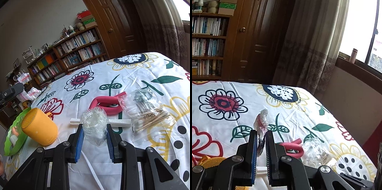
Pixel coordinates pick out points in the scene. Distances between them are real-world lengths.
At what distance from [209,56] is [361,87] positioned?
1671 millimetres

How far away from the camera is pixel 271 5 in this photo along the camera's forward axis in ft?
4.80

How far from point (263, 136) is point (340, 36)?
1414 mm

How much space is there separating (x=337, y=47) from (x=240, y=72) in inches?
52.01

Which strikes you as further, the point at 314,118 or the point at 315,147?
the point at 314,118

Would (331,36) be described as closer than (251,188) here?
No

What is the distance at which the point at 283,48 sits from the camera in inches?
66.21

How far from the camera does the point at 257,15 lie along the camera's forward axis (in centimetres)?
143.9

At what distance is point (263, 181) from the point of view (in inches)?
7.63

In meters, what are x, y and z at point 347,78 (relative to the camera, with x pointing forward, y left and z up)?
(1.235, -0.655, 0.180)

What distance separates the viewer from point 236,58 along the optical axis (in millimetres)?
1567

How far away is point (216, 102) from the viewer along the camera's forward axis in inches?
13.09

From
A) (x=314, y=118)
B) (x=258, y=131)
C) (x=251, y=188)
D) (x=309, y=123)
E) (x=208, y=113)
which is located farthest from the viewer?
(x=314, y=118)

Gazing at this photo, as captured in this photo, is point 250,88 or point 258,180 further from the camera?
point 250,88

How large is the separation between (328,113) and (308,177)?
19.29 inches

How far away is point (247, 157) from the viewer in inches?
2.97

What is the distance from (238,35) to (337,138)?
5.233 feet

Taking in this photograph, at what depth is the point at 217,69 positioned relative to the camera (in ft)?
4.44

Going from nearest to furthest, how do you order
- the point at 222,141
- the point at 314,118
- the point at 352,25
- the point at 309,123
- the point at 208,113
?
the point at 222,141
the point at 208,113
the point at 309,123
the point at 314,118
the point at 352,25

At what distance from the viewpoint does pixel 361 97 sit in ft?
3.63

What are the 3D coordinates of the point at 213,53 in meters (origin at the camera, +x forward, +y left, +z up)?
(1.240, 0.831, 0.504)

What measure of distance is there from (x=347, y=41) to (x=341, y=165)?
135.2 centimetres

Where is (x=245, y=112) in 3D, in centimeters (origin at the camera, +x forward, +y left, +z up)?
(34.5, 11.7, -5.0)
